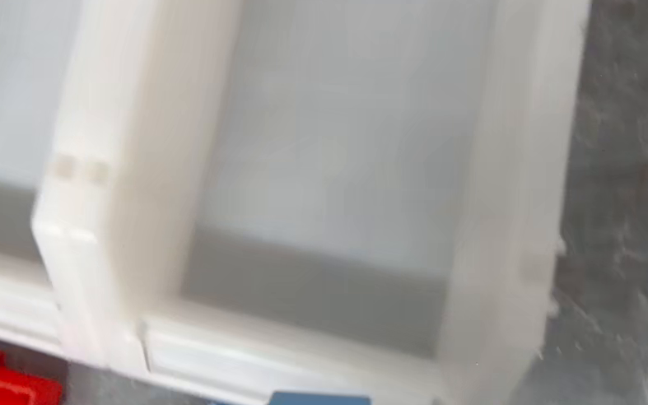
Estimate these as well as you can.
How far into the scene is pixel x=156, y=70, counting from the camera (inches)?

Around 6in.

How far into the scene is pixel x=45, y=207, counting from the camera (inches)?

Around 6in.

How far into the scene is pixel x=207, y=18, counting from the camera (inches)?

Around 7in.

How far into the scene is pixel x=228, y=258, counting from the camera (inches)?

Around 8in.

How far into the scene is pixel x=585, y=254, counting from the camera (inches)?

Around 8in.

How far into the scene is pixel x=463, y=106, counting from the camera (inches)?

Around 8in.

